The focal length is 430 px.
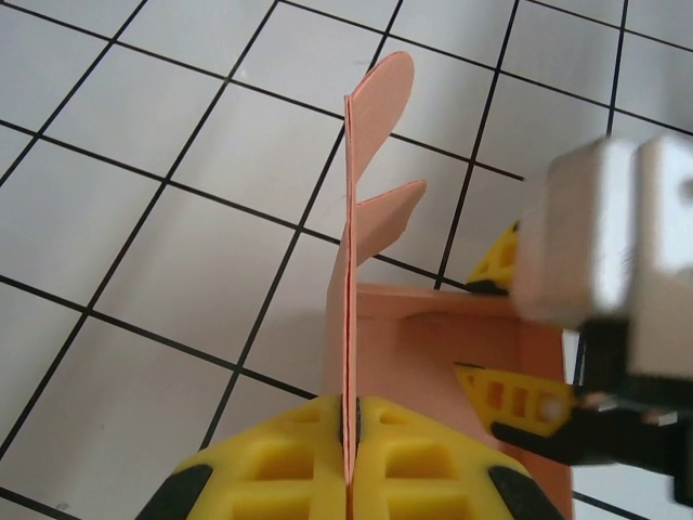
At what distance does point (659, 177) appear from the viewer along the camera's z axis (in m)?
0.086

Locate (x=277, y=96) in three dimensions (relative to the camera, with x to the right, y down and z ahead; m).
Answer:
(-0.052, -0.129, 0.332)

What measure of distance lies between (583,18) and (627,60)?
5.7 centimetres

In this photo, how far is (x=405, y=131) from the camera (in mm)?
328

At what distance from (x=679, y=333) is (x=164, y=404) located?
24.4 centimetres

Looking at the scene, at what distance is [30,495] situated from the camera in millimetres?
223

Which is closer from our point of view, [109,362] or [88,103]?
[109,362]

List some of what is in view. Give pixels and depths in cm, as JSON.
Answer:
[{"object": "white tiled tabletop", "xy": [164, 163], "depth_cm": 30.2}, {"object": "salmon-pink paper box", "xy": [433, 347], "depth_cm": 24.8}]

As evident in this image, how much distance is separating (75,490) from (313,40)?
1.159ft

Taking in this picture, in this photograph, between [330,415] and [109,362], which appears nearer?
[330,415]

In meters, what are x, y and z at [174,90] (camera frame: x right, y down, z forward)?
(-0.130, -0.132, 0.326)

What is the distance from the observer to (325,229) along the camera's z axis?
0.963 feet

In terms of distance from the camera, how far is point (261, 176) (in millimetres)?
305

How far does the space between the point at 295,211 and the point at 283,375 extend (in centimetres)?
11.0

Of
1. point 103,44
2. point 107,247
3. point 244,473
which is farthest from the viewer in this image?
point 103,44

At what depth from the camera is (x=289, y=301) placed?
0.895ft

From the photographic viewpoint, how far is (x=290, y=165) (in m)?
0.310

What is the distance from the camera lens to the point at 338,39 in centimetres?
35.9
